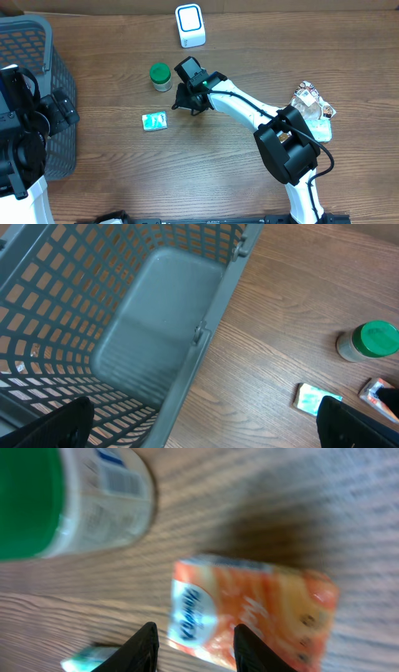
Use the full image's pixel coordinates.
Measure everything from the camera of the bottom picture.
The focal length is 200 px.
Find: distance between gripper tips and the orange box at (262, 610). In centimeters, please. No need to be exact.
Around 3 cm, I'd say.
